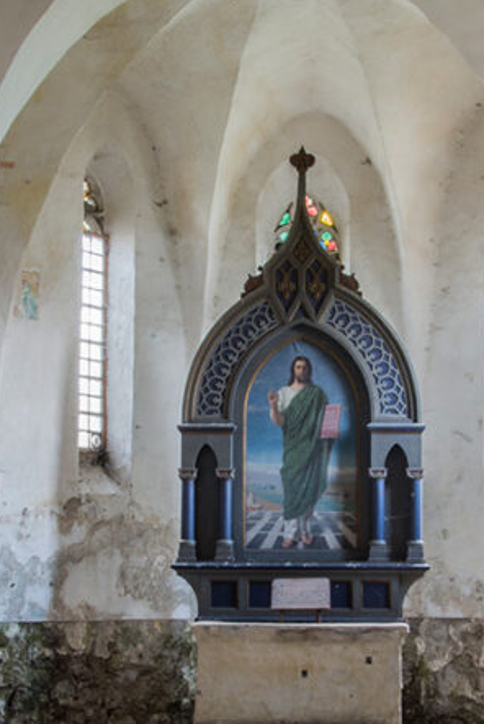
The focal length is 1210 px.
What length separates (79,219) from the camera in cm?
1173

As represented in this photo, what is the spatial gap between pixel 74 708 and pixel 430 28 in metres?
7.13

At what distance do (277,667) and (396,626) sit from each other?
978 mm

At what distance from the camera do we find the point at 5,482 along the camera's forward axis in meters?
10.9

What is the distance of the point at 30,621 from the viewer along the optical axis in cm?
1095

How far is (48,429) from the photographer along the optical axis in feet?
37.4

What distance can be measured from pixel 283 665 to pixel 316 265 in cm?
326

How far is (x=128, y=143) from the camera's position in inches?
483

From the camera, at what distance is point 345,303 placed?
10.1 m

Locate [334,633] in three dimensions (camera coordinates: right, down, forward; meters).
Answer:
(0.71, 2.09, 9.19)

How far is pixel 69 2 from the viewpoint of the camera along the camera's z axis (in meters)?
8.89

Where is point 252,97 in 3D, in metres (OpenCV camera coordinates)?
(0.11, -2.64, 12.41)

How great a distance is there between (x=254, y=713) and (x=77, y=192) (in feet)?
17.2

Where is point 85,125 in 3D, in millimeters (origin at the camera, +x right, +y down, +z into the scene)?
(-1437, -2169, 11409)

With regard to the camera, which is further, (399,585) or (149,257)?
(149,257)

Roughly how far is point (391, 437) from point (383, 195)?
12.5 feet

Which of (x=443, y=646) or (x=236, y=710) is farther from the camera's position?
(x=443, y=646)

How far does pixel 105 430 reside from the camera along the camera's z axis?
1216cm

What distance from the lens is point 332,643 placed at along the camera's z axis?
9.24m

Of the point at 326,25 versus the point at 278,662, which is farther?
the point at 326,25

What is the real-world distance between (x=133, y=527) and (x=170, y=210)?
10.7ft
